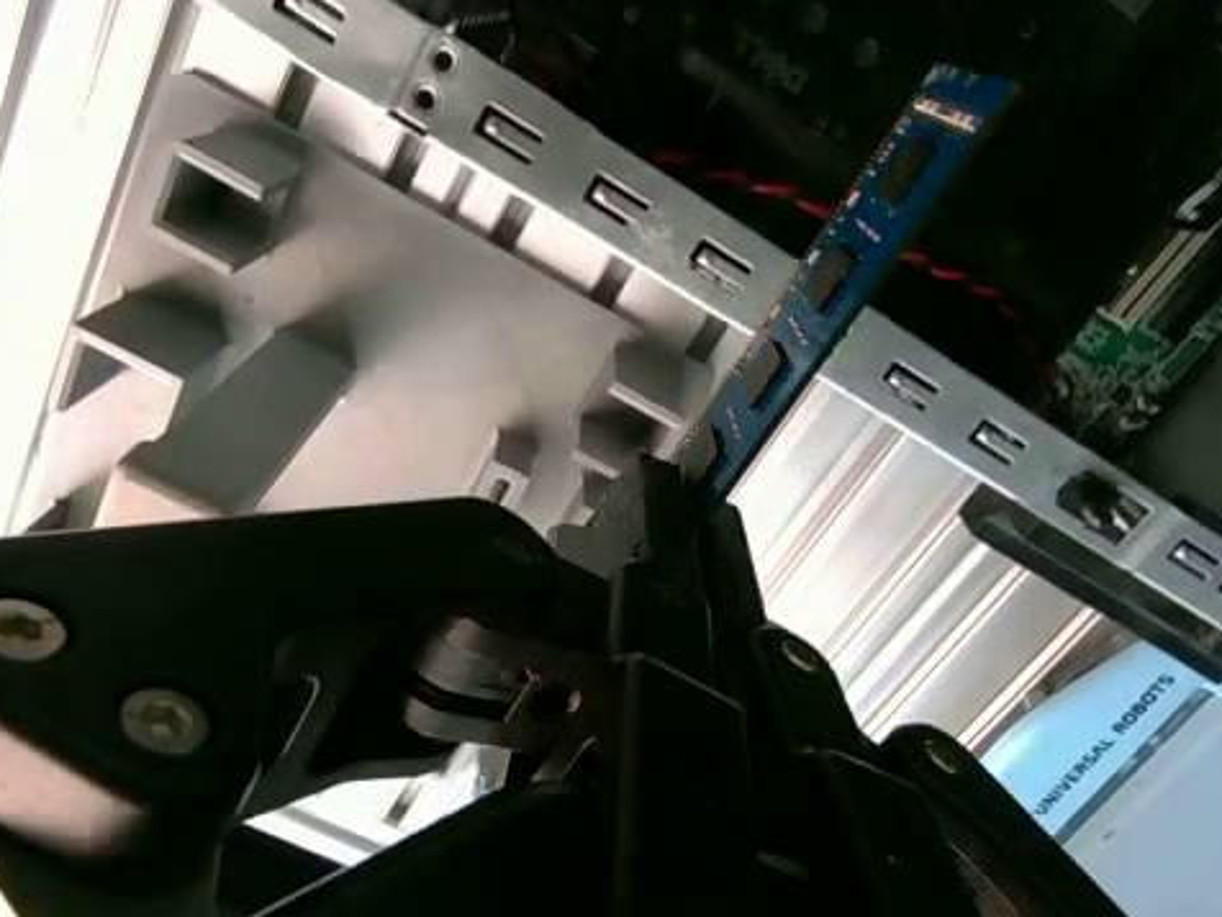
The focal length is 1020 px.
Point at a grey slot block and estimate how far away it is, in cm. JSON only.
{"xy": [229, 183], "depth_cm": 32.0}
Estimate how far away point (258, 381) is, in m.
0.32
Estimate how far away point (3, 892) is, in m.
0.07
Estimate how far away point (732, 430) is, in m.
0.16
